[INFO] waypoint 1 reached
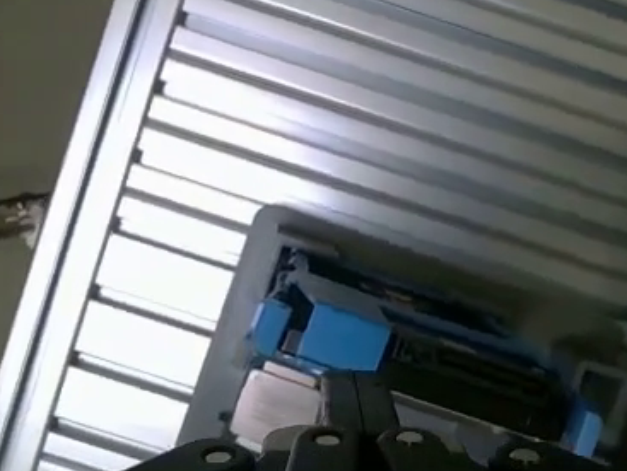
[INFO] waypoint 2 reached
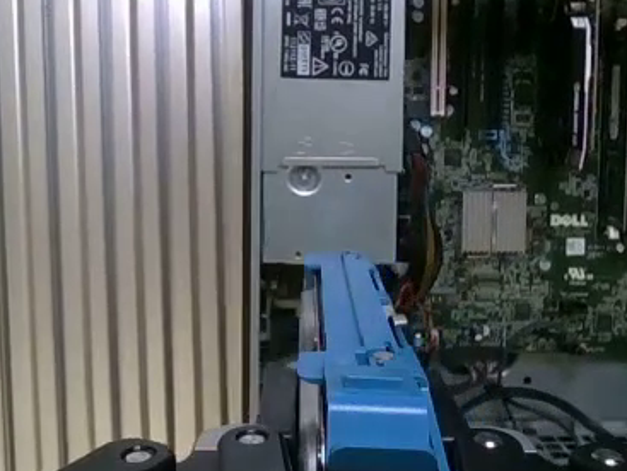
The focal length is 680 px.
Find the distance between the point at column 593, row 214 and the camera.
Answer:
469 mm
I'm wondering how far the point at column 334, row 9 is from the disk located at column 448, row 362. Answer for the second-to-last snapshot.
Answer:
220 mm
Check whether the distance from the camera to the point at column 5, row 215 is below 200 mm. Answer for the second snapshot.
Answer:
No
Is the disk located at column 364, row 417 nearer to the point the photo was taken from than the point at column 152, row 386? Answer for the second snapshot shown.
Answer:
Yes
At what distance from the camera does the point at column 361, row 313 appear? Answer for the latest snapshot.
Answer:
177 mm
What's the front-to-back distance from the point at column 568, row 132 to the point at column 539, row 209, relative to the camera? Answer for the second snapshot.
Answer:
70 mm
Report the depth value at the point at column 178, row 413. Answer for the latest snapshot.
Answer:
497 mm
